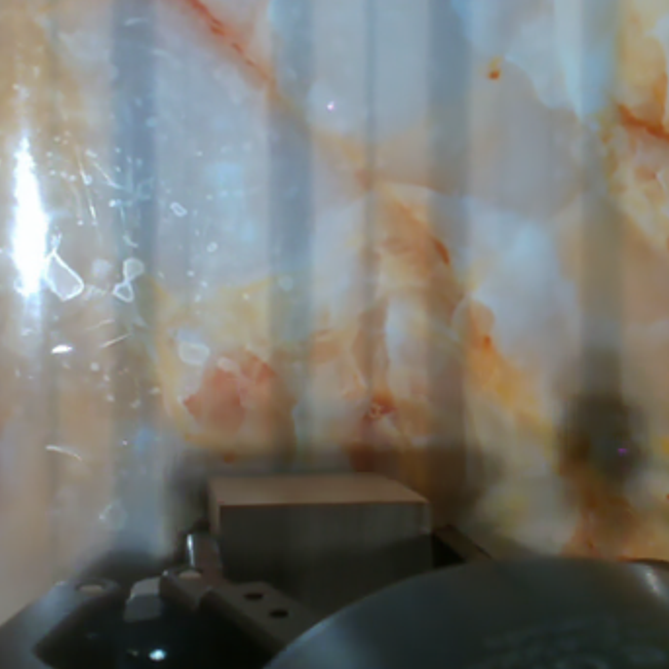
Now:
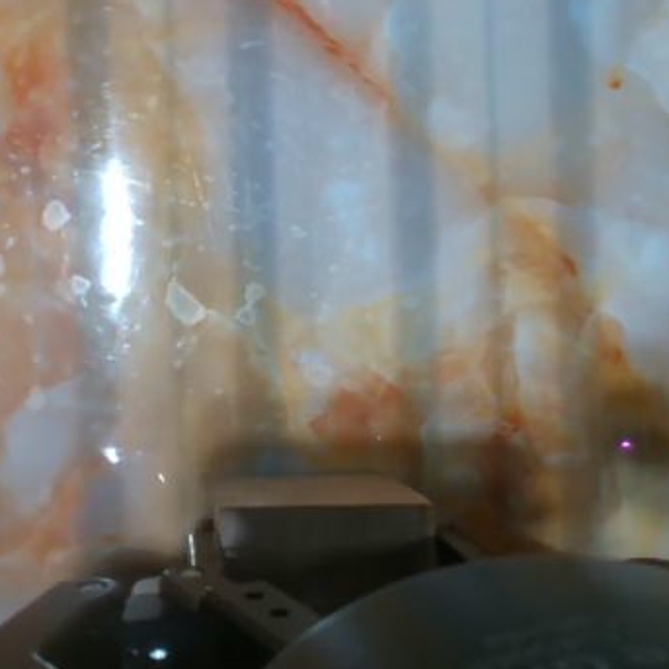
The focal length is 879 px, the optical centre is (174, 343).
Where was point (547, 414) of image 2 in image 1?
[414, 397]
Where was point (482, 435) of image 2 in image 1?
[352, 417]
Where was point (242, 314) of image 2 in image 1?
[120, 290]
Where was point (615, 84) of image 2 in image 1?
[493, 75]
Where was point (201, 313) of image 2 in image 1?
[79, 287]
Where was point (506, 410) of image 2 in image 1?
[375, 392]
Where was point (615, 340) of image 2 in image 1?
[484, 326]
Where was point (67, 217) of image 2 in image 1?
out of view
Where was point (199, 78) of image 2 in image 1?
[83, 53]
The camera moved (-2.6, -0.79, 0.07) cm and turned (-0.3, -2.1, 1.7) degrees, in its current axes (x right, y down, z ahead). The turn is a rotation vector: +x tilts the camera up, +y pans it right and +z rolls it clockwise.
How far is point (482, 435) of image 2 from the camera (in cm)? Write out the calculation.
In image 1: (352, 417)
Lens distortion: small
With the camera's turn undone = (352, 417) rotated by (0.3, 2.1, -1.7) degrees = (388, 407)
Shift in x = 388 - 482 = -94 px
Pixels from centre = 388 - 174 = 214 px
Depth = (focal length · move right - pixels from centre · move ahead) / shift = (879 · (-2.6) - 214 · 0.07) / (-94) = (-2285.4 - 14.98) / (-94) = -2300.38 / (-94) = 24.5 cm
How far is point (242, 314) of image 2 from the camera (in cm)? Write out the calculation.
In image 1: (120, 290)
Lens distortion: small
With the camera's turn undone = (120, 290) rotated by (0.3, 2.1, -1.7) degrees = (151, 287)
Shift in x = 151 - 242 = -91 px
Pixels from centre = 151 - 174 = -23 px
Depth = (focal length · move right - pixels from centre · move ahead) / shift = (879 · (-2.6) - (-23) · 0.07) / (-91) = (-2285.4 - (-1.61)) / (-91) = -2283.79 / (-91) = 25.1 cm
